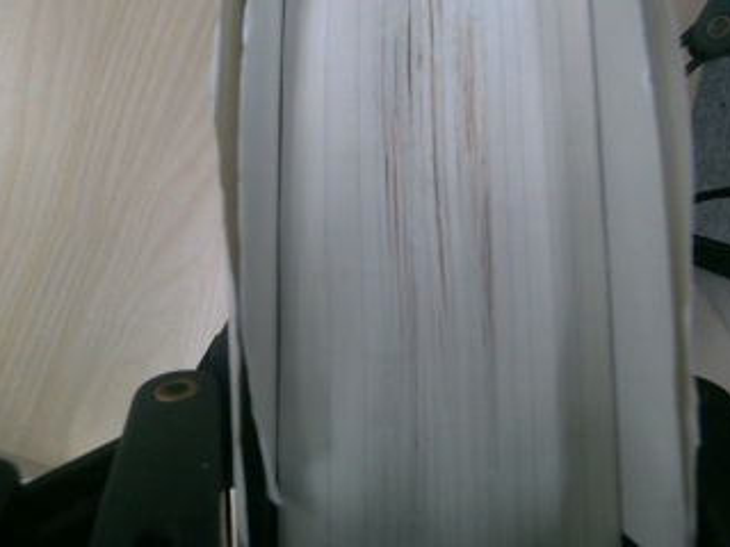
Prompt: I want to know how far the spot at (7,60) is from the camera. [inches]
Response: 10.7 in or so.

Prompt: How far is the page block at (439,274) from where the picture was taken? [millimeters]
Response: Roughly 66 mm from the viewpoint.

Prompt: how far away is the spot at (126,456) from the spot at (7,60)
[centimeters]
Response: approx 30.8 cm

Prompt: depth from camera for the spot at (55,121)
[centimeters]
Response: Somewhere near 26.8 cm.

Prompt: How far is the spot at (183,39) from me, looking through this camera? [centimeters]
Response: Its depth is about 27.8 cm.

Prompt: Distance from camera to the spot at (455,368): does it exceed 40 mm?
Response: yes

